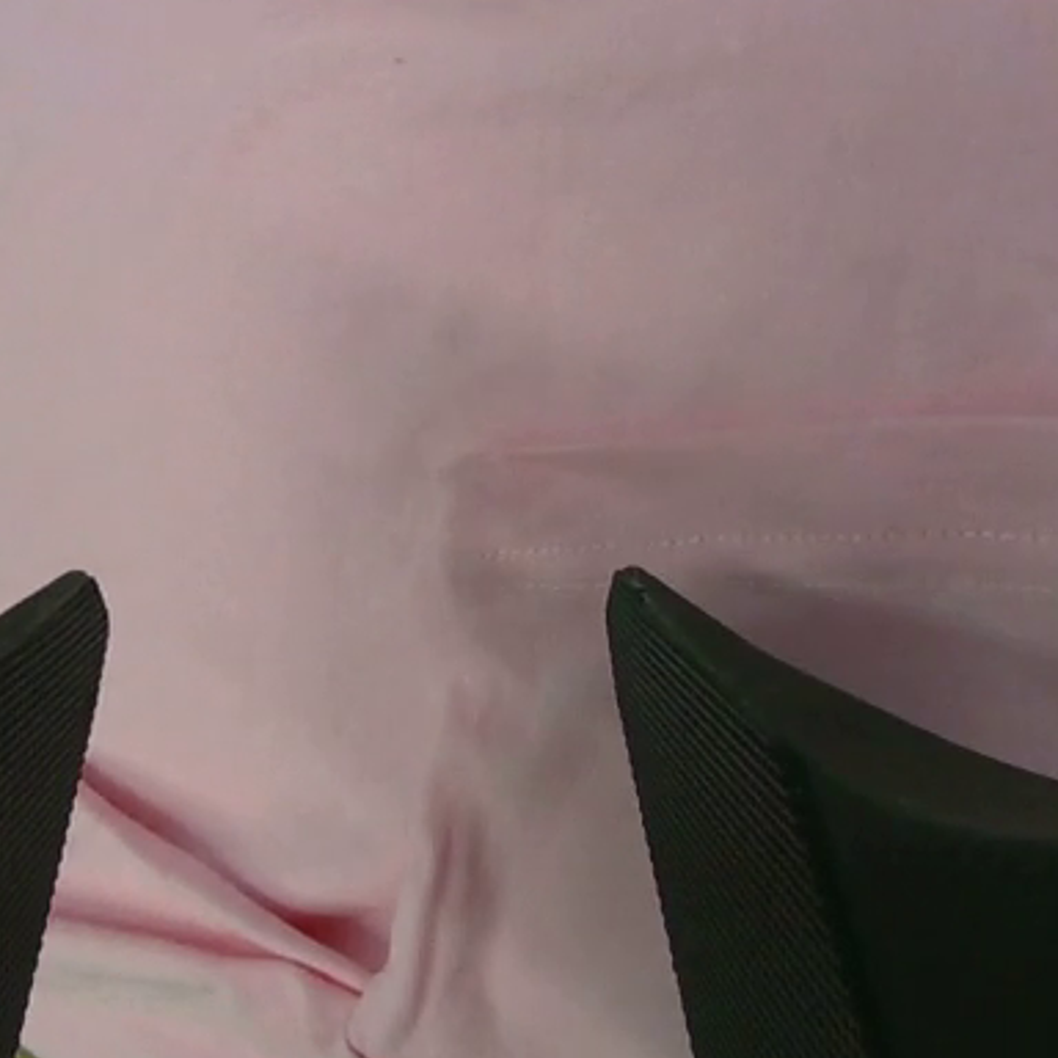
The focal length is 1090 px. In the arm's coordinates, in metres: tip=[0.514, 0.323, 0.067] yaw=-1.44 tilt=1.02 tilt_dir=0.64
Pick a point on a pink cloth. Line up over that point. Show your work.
Pink cloth: at (351, 216)
Going straight down, the gripper lands at: (513, 557)
Offset right in the image ~ -0.032 m
Offset up in the image ~ 0.060 m
Image right, in the arm's axes = (cos(yaw), sin(yaw)) = (cos(-1.44), sin(-1.44)) = (0.130, -0.991)
Image up, in the arm's axes = (-sin(yaw), cos(yaw)) = (0.991, 0.130)
Move = offset right * image right + offset up * image up = -0.032 * (0.130, -0.991) + 0.060 * (0.991, 0.130) = (0.055, 0.040) m
New position = tip + move = (0.514, 0.323) + (0.055, 0.040) = (0.569, 0.363) m
Length of the move = sqrt(0.055**2 + 0.040**2) = 0.068 m
Lined up before moving (within 0.02 m)? 0.068 >= 0.02, so no
